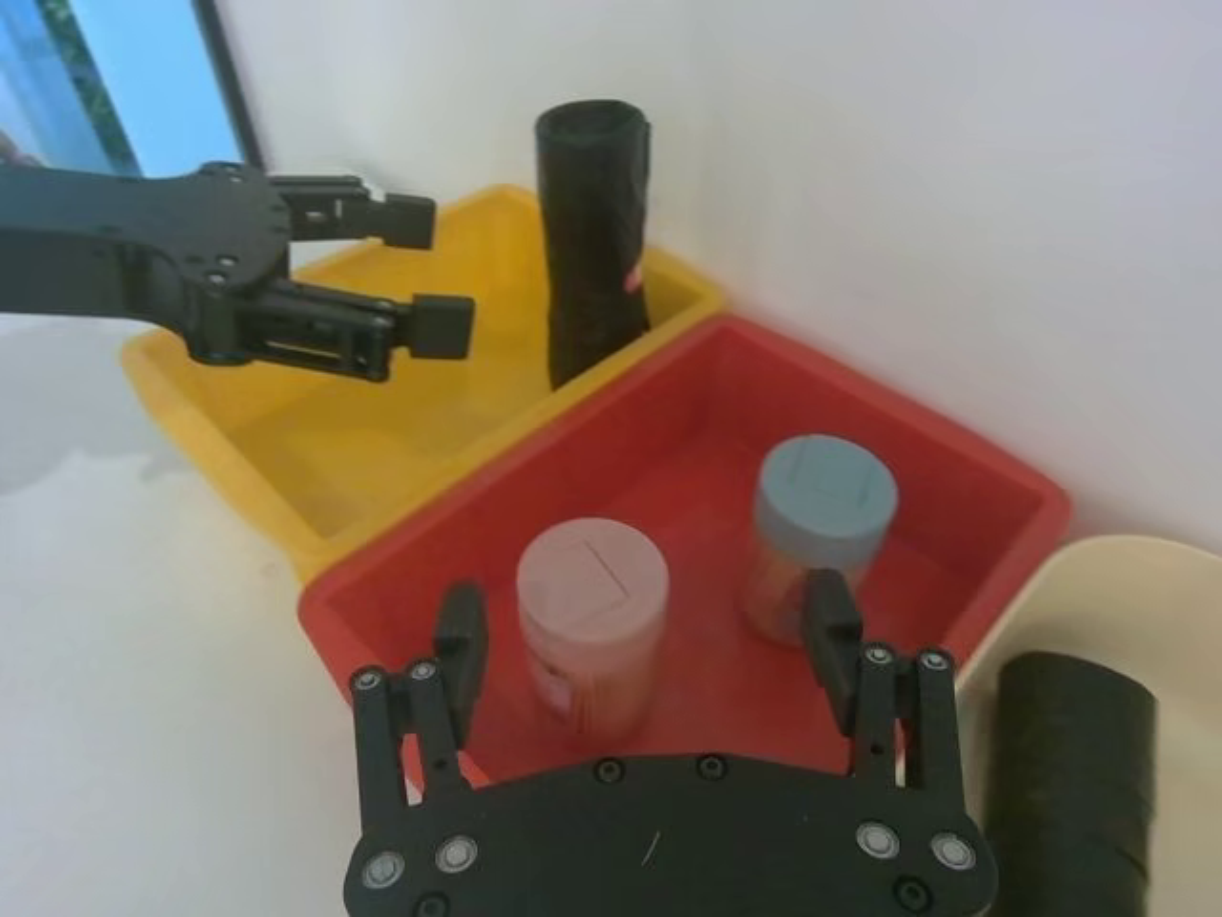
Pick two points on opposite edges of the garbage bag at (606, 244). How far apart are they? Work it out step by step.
True span ≈ 4.3 cm
Endpoints: (545, 244), (642, 244)
Apparent span = 642 - 545 = 97 px
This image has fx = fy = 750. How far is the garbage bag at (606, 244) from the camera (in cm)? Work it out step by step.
Depth = focal length * true span / apparent span = 750 * 4.3 / 97 = 33.2 cm
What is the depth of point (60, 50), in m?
1.71
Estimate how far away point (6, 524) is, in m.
0.36
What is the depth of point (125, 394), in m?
0.41
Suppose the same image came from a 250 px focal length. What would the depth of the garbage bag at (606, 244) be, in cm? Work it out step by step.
Depth = focal length * true span / apparent span = 250 * 4.3 / 97 = 11.1 cm
